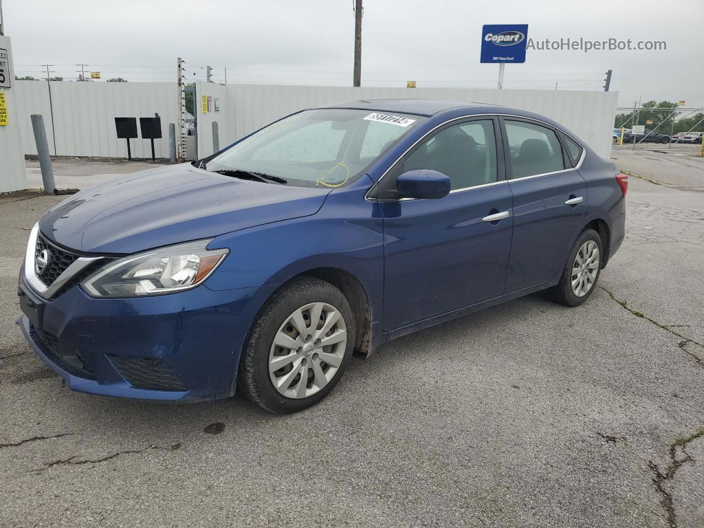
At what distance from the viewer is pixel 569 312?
477 centimetres

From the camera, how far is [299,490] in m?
2.41

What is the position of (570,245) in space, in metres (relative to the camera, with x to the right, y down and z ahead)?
(1.67, -0.14, 4.53)

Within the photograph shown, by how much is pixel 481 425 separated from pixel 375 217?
120cm

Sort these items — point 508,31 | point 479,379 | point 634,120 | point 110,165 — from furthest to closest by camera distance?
point 634,120 → point 508,31 → point 110,165 → point 479,379

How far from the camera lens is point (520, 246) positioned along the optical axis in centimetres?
404

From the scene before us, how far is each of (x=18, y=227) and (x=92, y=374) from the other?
5.31 m

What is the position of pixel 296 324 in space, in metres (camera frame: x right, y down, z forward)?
(-0.27, 0.29, 2.84)

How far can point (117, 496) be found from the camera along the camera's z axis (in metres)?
2.32

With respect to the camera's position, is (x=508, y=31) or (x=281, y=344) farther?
(x=508, y=31)

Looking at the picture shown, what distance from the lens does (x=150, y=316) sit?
2.44m

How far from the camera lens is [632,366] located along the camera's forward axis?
3.79m

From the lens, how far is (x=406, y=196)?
3.19 metres

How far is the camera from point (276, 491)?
2.40 m

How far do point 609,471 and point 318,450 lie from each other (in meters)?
1.31

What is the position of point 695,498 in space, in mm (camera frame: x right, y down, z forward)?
(1445, 987, 2482)

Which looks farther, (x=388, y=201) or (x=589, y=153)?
(x=589, y=153)

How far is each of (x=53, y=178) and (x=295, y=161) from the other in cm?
748

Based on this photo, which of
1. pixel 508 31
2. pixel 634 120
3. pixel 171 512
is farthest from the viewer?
pixel 634 120

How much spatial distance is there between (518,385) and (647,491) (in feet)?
3.32

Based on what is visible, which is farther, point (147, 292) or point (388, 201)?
point (388, 201)

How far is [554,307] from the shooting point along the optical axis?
487 centimetres

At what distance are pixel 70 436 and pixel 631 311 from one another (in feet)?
13.9
